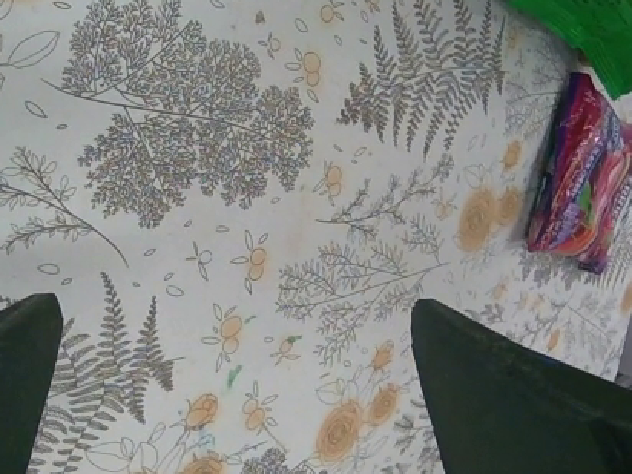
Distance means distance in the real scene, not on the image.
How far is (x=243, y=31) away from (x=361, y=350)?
203 mm

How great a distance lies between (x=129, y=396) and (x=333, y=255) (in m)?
0.132

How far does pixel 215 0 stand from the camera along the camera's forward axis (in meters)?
0.241

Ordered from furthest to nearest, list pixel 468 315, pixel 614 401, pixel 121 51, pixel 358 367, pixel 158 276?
pixel 468 315 → pixel 358 367 → pixel 158 276 → pixel 121 51 → pixel 614 401

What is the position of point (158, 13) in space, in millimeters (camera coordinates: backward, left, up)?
(-225, 60, 86)

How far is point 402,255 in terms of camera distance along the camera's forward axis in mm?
377

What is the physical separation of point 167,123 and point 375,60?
12.8 centimetres

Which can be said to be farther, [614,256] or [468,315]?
[614,256]

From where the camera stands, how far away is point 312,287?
1.067 ft

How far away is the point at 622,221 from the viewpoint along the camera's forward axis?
24.79 inches

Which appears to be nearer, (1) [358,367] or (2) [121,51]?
(2) [121,51]

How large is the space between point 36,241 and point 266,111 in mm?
118

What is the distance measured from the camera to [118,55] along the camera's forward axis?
217mm

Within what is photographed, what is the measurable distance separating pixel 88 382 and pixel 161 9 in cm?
15.3

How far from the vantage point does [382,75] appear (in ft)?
1.066

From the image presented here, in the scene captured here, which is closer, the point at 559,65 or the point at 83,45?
the point at 83,45

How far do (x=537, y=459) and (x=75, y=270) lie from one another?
0.604 ft

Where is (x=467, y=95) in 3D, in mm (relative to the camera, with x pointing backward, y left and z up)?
(-385, -92, 87)

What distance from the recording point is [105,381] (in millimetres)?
246

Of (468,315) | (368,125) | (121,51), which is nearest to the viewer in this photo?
(121,51)

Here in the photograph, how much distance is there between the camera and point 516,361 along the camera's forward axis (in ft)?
0.342

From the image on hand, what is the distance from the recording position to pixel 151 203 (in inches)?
9.53

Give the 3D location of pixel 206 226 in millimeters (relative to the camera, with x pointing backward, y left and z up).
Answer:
(-265, 49, 5)
